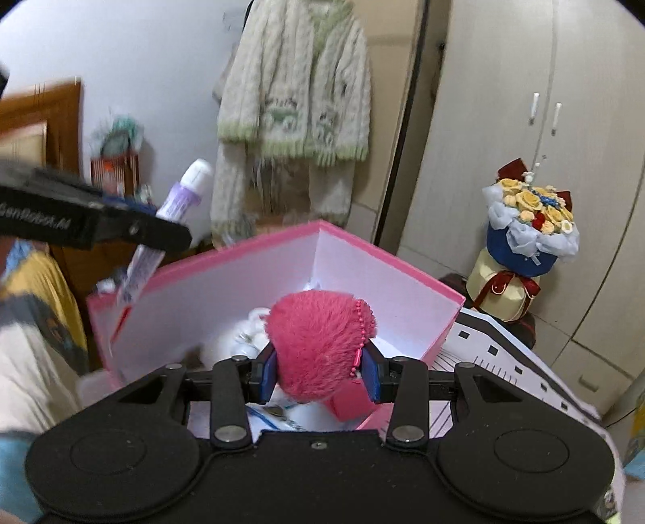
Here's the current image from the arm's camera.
I'd like the distance from the camera to the knit cardigan near x=294, y=96.
[A] 83.8 centimeters
[B] 372.7 centimeters
[C] 786.1 centimeters
[D] 176.7 centimeters
Answer: A
I'd like the distance from the camera to point x=131, y=192.
[A] 57.5 centimeters
[B] 180.4 centimeters
[C] 101.9 centimeters
[D] 319.7 centimeters
Answer: C
I'd like the distance from the camera to point x=118, y=234.
[A] 30.9 centimeters
[B] 11.3 centimeters
[C] 18.7 centimeters
[D] 6.8 centimeters
Answer: B
I'd like the distance from the camera to point x=243, y=152.
[A] 92.4 centimeters
[B] 193.8 centimeters
Answer: A
I'd like the distance from the camera to the flower bouquet near x=528, y=225.
[A] 52.7 centimeters
[B] 32.4 centimeters
[C] 19.9 centimeters
[D] 12.2 centimeters
Answer: A
I'd like the distance from the camera to the open pink box near x=402, y=278.
[A] 32.6 centimeters
[B] 21.7 centimeters
Answer: A
